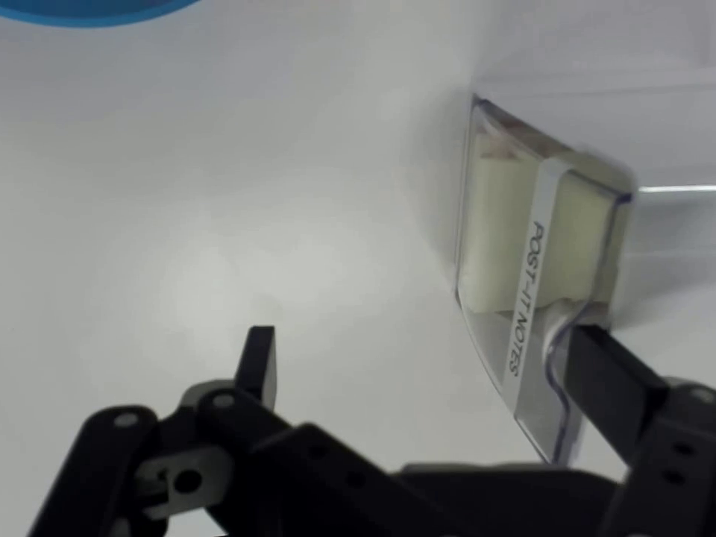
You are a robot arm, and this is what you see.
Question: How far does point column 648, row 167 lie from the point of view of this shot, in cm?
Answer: 15.0 cm

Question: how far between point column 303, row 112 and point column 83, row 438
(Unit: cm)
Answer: 18.5 cm

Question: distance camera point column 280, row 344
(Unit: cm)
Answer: 31.6 cm

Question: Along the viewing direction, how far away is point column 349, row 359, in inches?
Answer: 12.9 in

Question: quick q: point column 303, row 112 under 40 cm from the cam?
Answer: yes

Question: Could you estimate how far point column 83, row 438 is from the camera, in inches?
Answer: 3.9 in

